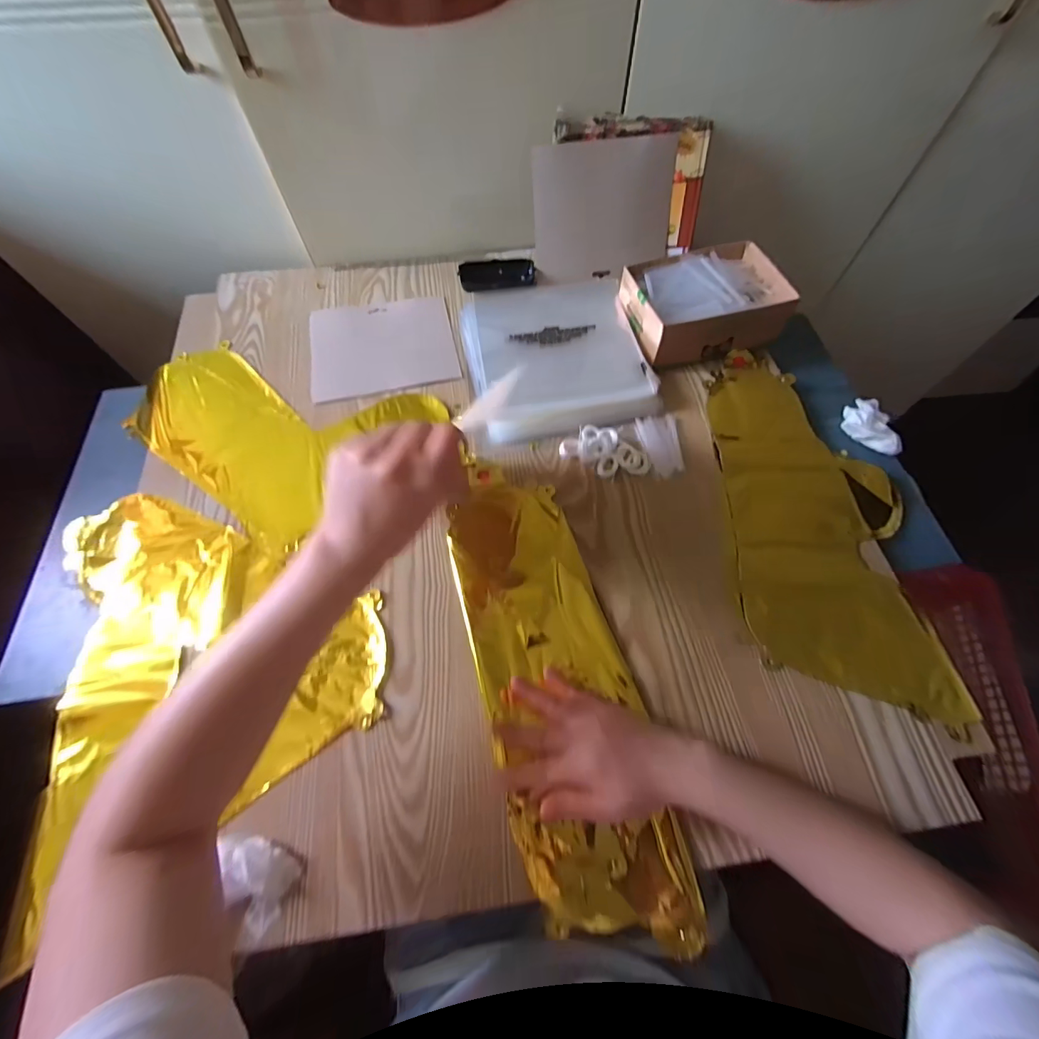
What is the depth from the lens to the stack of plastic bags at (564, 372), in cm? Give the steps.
Opposite edges: (469, 376), (637, 342)
Actual span across the view ≈ 22.2 cm
Span in the image = √((637 - 469)² + (376 - 342)²) = 171 px
Focal length ≈ 440 px
Depth = focal length × actual span / span in the image = 440 × 22.2 / 171 = 57.1 cm
